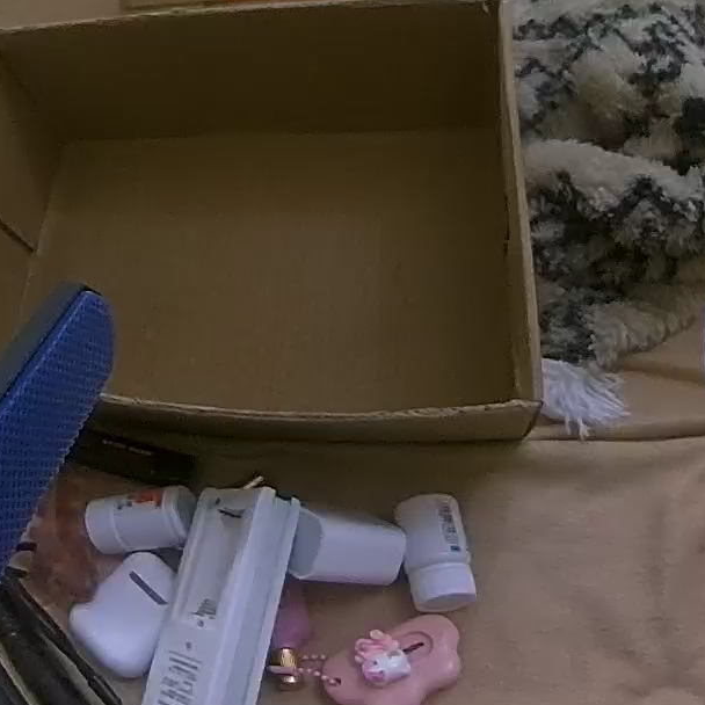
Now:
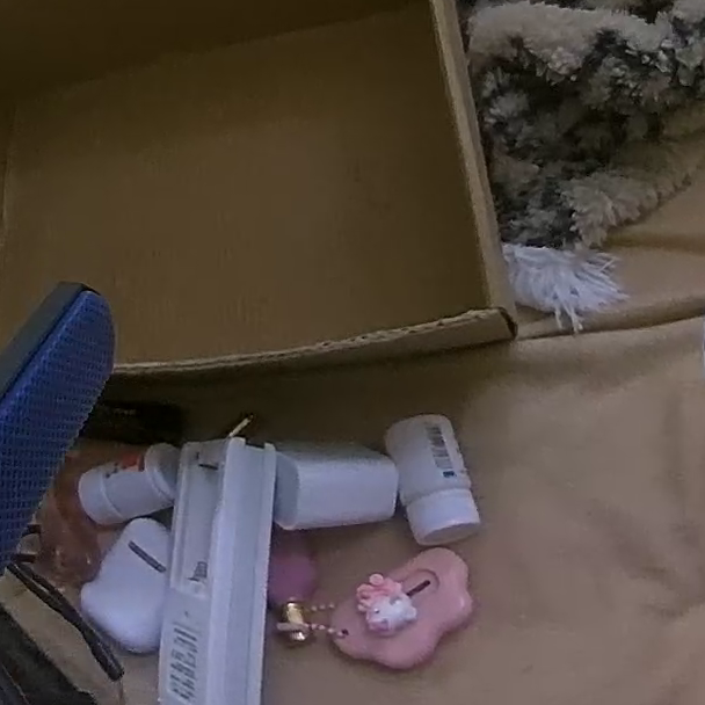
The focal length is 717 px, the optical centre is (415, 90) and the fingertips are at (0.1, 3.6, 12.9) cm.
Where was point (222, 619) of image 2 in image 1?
[228, 654]
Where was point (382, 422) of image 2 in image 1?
[394, 496]
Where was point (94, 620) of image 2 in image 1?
[81, 641]
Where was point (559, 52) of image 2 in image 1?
[600, 191]
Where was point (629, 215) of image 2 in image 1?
[638, 343]
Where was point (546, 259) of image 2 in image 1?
[561, 372]
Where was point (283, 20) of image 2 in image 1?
[346, 120]
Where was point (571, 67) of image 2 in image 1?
[609, 206]
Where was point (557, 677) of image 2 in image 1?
out of view
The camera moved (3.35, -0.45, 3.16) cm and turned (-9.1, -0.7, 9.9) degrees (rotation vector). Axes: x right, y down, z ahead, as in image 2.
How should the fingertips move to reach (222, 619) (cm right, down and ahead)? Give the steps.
In image 1: (228, 654)
Lens distortion: too large to triangulate
Estimated depth ≈ 18.5 cm
Right of the camera ≈ -6.5 cm
Down from the camera ≈ 17.8 cm
Offset = (right, down, depth) - fingertips = (-6.5, 17.8, 18.5) - (0.1, 3.6, 12.9) = (-6.6, 14.2, 5.6) cm
Is that point where the fingertips would close? no
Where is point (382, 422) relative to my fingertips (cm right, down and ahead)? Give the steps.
In image 1: (394, 496)
Lens distortion: too large to triangulate
Estimated depth ≈ 26.9 cm
Right of the camera ≈ -1.4 cm
Down from the camera ≈ 13.5 cm
Offset = (right, down, depth) - fingertips = (-1.4, 13.5, 26.9) - (0.1, 3.6, 12.9) = (-1.5, 9.9, 14.0) cm
Is that point where the fingertips would close? no
